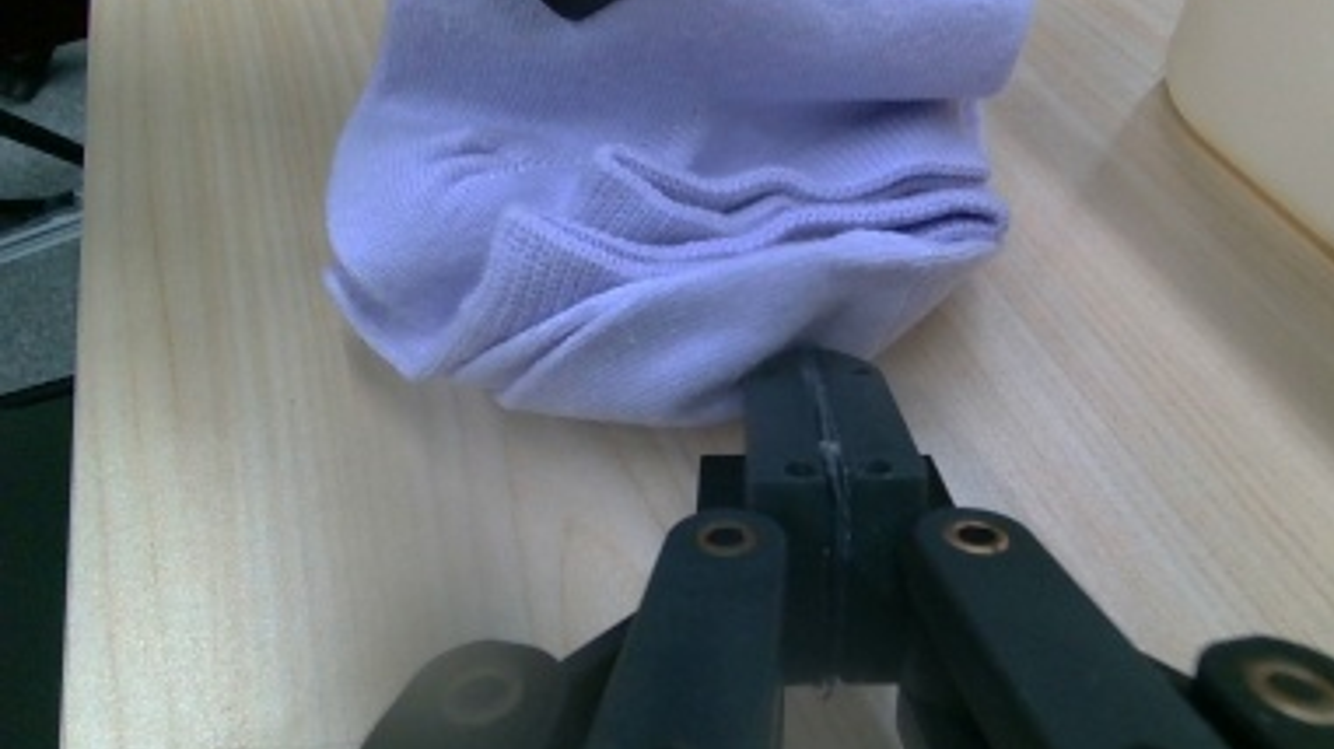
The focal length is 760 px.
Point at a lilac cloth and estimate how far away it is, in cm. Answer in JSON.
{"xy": [656, 190], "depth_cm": 9.9}
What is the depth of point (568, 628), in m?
0.104
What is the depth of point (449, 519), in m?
0.114
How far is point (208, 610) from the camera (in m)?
0.109
